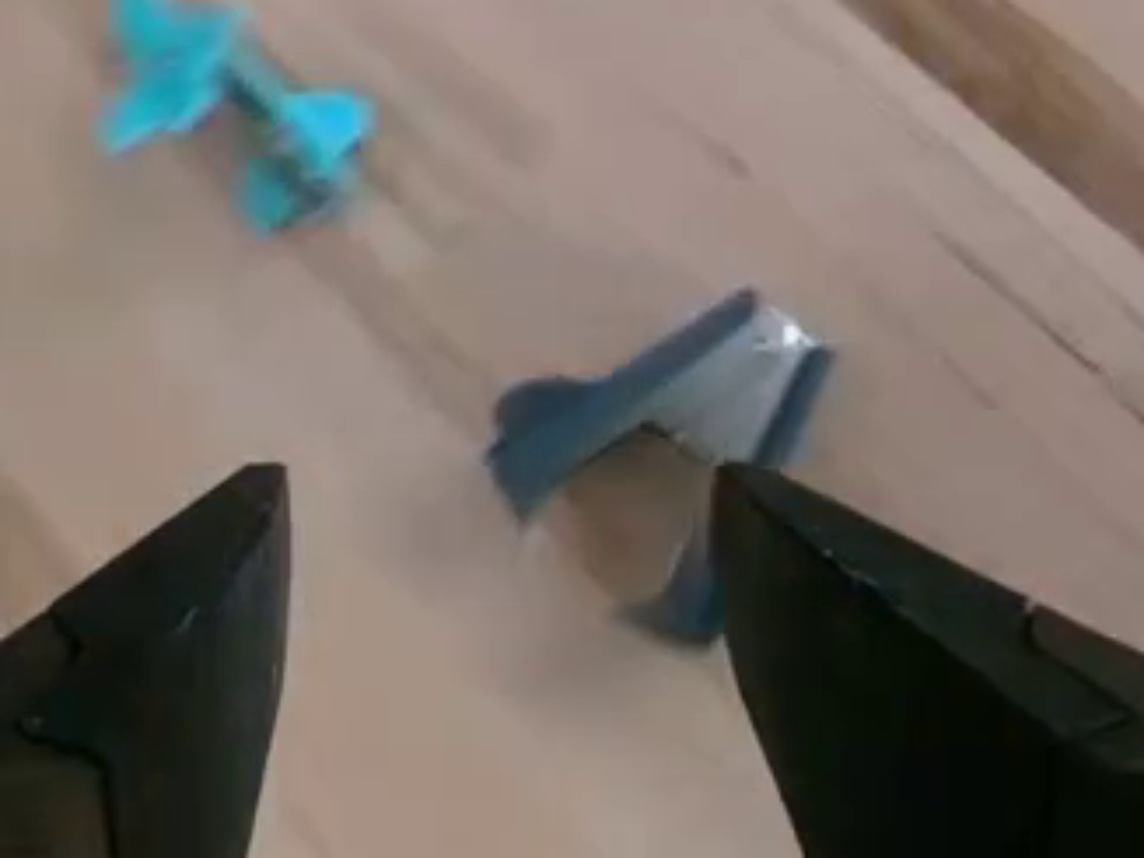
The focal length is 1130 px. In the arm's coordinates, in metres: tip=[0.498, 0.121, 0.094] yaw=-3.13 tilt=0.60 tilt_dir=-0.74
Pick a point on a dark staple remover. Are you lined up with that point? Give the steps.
Dark staple remover: pixel (725, 393)
Where the gripper would land, going straight down: (710, 445)
Gap right in the image ≈ 0.002 m
Gap up in the image ≈ 0.008 m
Image right, in the arm's axes = (cos(yaw), sin(yaw)) = (cos(-3.13), sin(-3.13)) = (-1.000, -0.012)
Image up, in the arm's axes = (-sin(yaw), cos(yaw)) = (0.012, -1.000)
Move = gap right × image right + gap up × image up = 0.002 × (-1.000, -0.012) + 0.008 × (0.012, -1.000) = (-0.002, -0.008) m
New position = tip + move = (0.498, 0.121) + (-0.002, -0.008) = (0.496, 0.113) m
Length of the move = √((-0.002)² + (-0.008)²) = 0.008 m
Lined up (within 0.02 m)? 0.008 < 0.02, so yes
